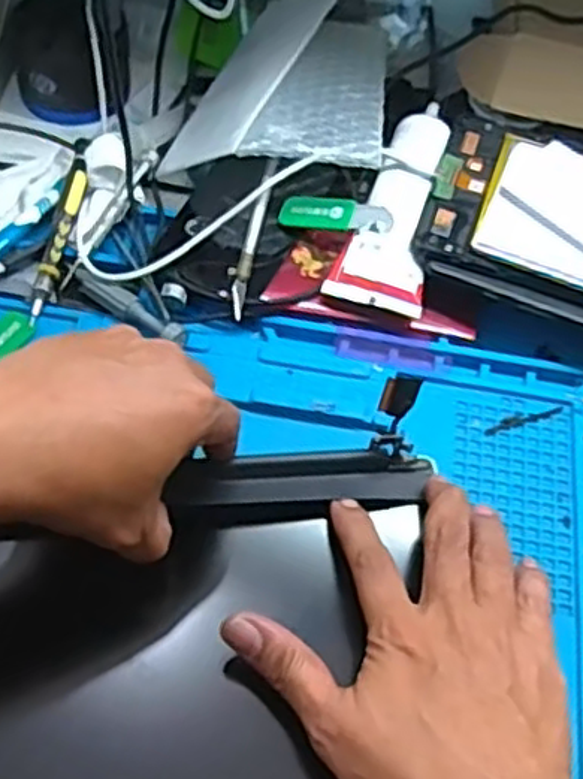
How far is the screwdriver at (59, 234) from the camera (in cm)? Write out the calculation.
Edge pixels: (87, 144), (30, 324)
True span across the view ≈ 11.6 cm
Span in the image = √((87 − 30)² + (324 − 144)²) = 189 px
Focal length ≈ 880 px
Distance from the camera = focal length × true span ÷ span in the image = 880 × 11.6 ÷ 189 = 54.0 cm
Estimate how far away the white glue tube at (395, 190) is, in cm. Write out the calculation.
Edge pixels: (431, 102), (376, 309)
True span across the view ≈ 13.3 cm
Span in the image = √((431 − 376)² + (309 − 102)²) = 214 px
Distance from the camera = focal length × true span ÷ span in the image = 880 × 13.3 ÷ 214 = 54.7 cm
